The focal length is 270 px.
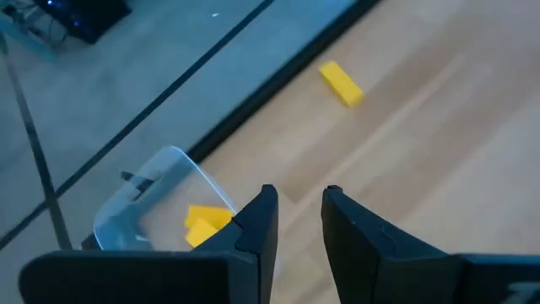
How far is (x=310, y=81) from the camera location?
409 mm

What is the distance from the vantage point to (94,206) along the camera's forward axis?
1479mm

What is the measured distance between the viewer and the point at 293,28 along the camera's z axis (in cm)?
161.2

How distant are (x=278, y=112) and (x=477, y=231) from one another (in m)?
0.275

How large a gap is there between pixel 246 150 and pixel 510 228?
30.8 cm

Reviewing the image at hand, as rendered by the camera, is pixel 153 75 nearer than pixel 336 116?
No

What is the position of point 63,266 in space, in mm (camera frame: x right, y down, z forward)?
(-27, 14, 35)

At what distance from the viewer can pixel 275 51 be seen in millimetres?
1576

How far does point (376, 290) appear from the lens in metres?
0.060

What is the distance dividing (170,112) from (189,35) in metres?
0.632

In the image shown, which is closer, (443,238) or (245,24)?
(443,238)

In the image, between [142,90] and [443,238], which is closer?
[443,238]

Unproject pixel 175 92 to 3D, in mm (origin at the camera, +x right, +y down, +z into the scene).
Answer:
(-594, -384, 1676)

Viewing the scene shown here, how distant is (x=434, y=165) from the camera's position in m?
0.308

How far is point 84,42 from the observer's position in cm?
225.5

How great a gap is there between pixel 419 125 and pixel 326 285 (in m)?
0.219

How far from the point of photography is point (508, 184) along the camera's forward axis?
27.9cm

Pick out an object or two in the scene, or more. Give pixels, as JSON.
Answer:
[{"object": "clear plastic container", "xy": [153, 190]}]
